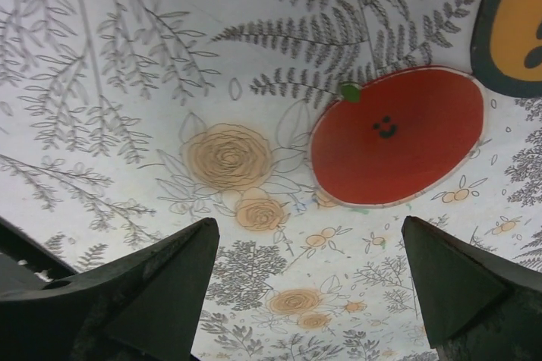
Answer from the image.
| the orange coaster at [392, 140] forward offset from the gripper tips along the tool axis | 3.6 cm. |
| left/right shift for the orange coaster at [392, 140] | 4.0 cm to the right. |
